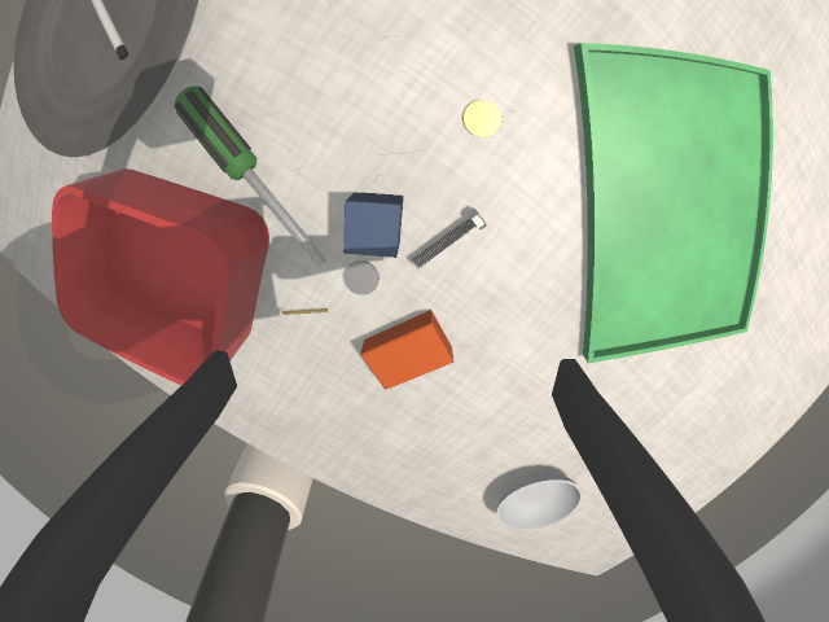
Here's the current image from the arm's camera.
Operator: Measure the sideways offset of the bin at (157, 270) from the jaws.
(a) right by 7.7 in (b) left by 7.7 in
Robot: b
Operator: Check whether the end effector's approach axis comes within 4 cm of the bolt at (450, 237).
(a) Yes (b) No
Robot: a
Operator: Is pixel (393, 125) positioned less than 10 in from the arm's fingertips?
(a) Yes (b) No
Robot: a
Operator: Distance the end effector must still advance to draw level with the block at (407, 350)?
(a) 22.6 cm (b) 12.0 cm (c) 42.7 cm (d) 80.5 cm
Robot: b
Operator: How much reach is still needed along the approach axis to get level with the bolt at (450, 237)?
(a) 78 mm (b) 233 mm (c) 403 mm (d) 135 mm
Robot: d
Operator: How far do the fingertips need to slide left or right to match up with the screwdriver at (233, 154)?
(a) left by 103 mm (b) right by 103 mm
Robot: a
